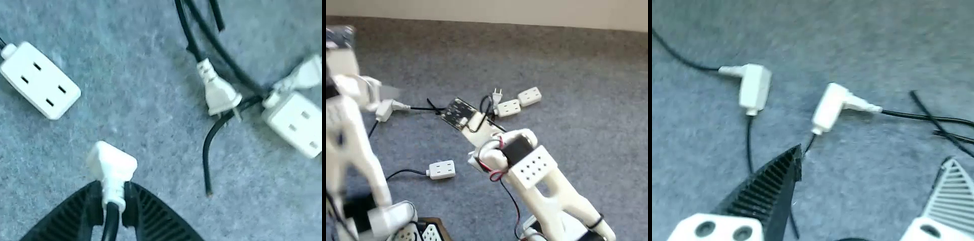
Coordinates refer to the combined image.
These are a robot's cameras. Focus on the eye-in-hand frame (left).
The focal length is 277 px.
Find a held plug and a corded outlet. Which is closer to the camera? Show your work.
Held plug: at (111, 163), depth ≈ 12.9 cm
Corded outlet: at (40, 80), depth ≈ 18.4 cm
Comparison: 12.9 < 18.4
Closer to the camera: held plug
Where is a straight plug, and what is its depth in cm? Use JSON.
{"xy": [218, 93], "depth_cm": 20.1}
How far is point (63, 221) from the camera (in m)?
0.099
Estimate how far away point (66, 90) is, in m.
0.186
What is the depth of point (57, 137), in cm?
20.5
